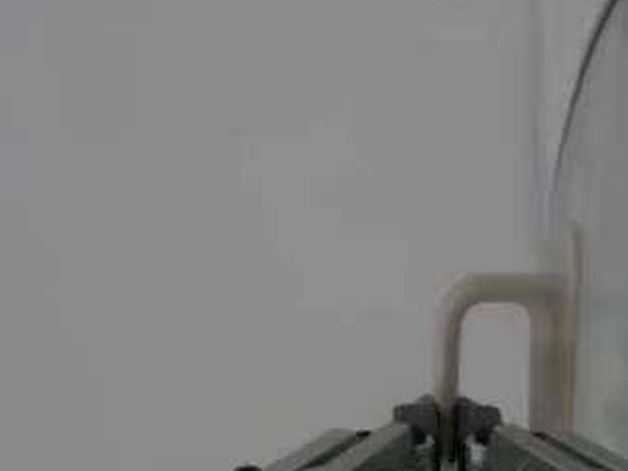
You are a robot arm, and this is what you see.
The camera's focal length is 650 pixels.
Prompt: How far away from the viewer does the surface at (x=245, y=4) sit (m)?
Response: 0.552 meters

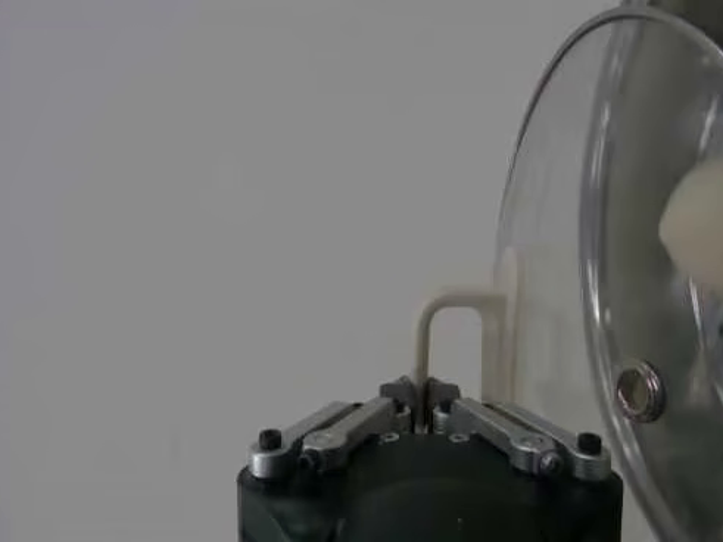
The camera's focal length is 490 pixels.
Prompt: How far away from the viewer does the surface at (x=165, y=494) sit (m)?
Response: 0.582 meters

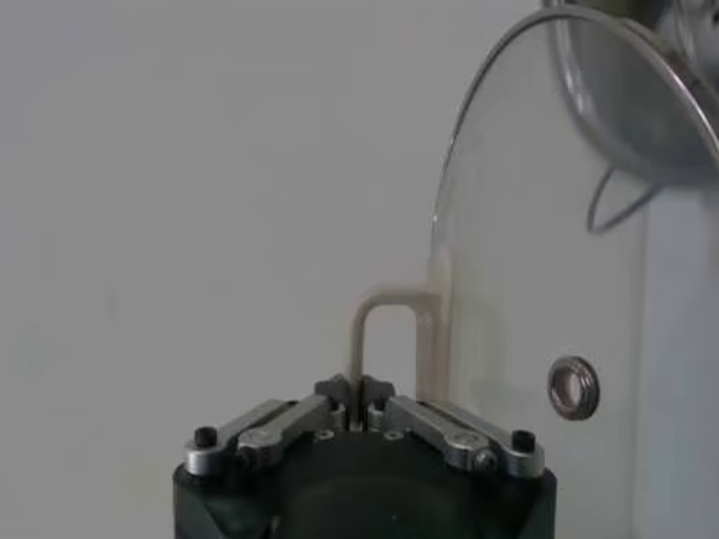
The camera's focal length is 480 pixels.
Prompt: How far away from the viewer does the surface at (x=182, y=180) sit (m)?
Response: 0.506 meters

